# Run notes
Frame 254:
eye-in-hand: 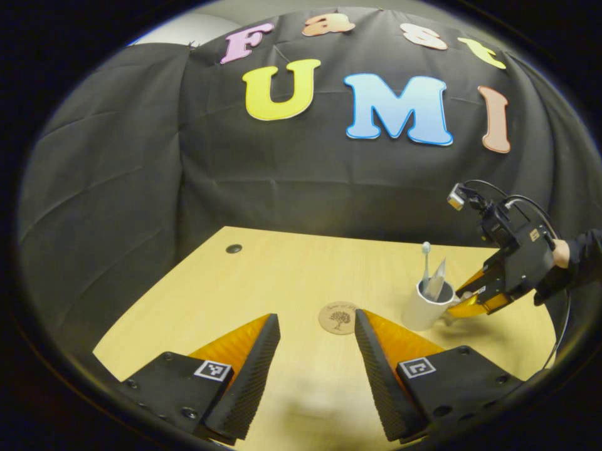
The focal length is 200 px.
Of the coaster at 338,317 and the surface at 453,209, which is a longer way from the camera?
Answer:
the surface at 453,209
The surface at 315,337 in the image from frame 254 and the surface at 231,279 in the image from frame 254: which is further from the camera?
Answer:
the surface at 231,279 in the image from frame 254
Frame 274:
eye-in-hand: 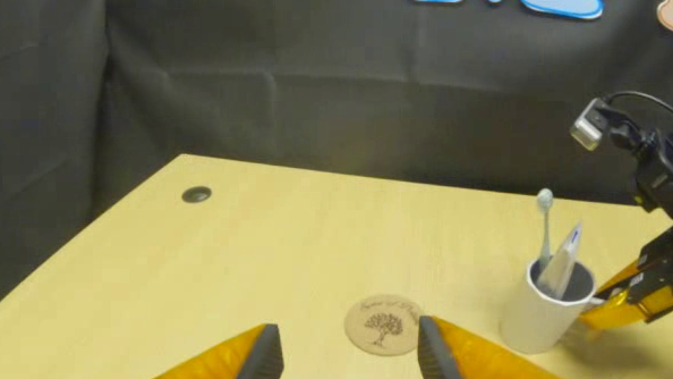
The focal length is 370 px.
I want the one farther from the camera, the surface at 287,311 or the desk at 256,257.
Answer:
the desk at 256,257
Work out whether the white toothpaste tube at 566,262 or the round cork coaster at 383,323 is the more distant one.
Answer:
the round cork coaster
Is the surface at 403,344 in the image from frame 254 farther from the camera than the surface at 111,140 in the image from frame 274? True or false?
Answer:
false
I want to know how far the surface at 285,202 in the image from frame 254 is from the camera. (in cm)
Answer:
95.1cm
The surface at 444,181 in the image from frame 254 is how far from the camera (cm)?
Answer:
66.4cm
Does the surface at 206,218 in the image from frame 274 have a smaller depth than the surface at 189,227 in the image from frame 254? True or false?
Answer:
true
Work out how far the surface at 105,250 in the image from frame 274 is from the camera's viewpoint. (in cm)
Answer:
49.6cm
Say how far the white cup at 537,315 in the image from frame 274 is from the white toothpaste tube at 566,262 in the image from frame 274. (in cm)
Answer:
7.3cm
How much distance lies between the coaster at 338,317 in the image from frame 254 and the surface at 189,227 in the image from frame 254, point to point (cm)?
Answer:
108.1cm
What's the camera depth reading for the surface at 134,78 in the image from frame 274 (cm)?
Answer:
96.0cm
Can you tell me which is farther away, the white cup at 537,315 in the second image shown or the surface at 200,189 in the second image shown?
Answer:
the surface at 200,189 in the second image shown
